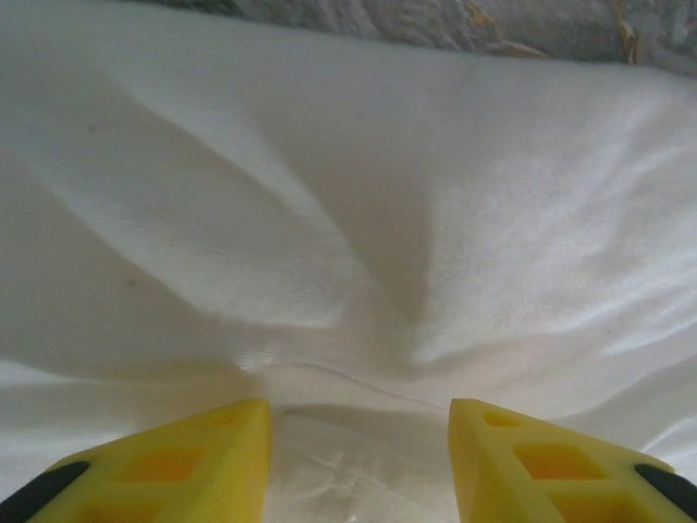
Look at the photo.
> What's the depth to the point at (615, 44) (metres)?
I'd say 0.089 metres.
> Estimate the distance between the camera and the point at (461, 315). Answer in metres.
The point at (461, 315) sits about 0.106 metres away.
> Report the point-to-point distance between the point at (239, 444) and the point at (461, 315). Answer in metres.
I get 0.060 metres.
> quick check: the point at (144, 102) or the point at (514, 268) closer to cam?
Should be the point at (144, 102).
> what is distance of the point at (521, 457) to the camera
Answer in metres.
Roughly 0.070 metres from the viewpoint.
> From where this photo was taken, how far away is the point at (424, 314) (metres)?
Close to 0.104 metres.
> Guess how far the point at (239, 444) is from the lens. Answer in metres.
Its depth is about 0.072 metres.
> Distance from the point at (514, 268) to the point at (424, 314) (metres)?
roughly 0.025 metres
